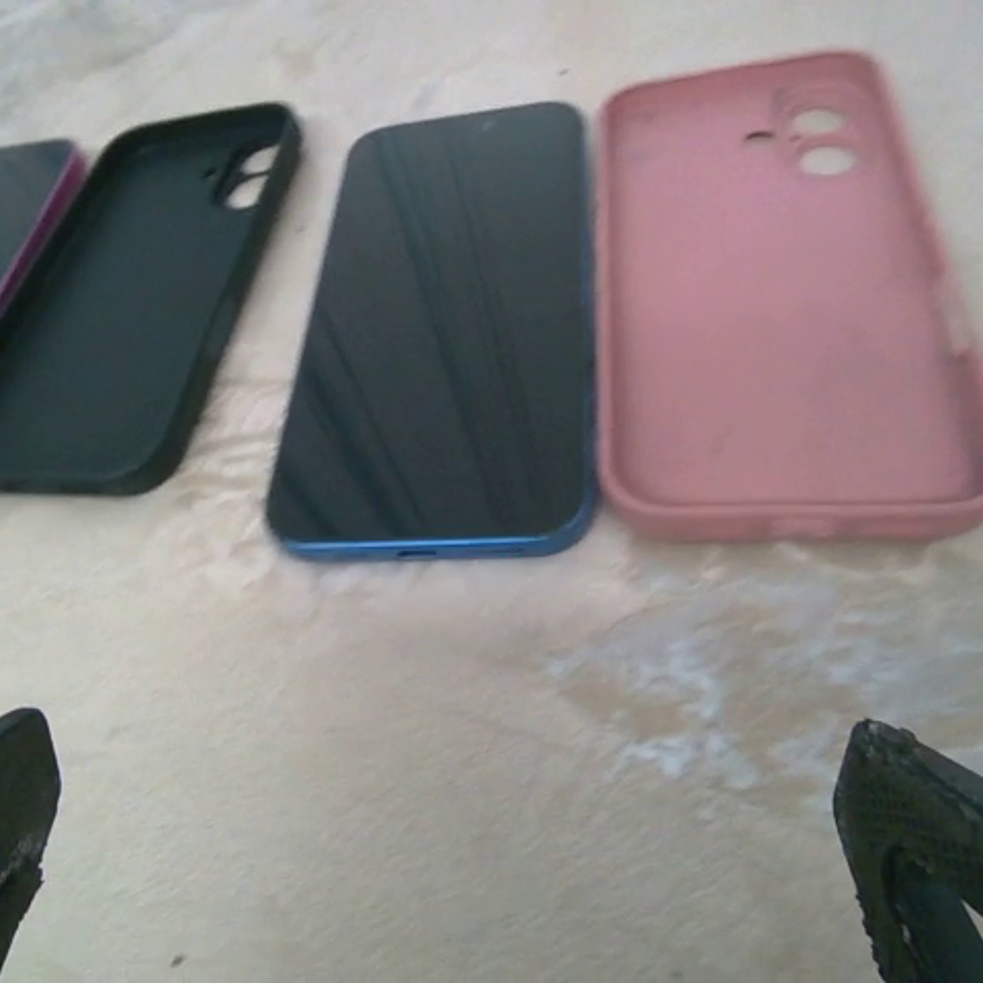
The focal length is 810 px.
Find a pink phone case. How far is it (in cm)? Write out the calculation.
Location: (797, 390)
Edges: (599, 299), (959, 296)
Size in pixels = √((959 − 599)² + (299 − 296)²) = 360 px
True size ≈ 8.0 cm
Distance = focal length × true size / size in pixels = 810 × 8.0 / 360 = 18.0 cm
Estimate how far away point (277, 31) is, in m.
0.32
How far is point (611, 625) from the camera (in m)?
0.15
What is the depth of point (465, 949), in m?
0.13
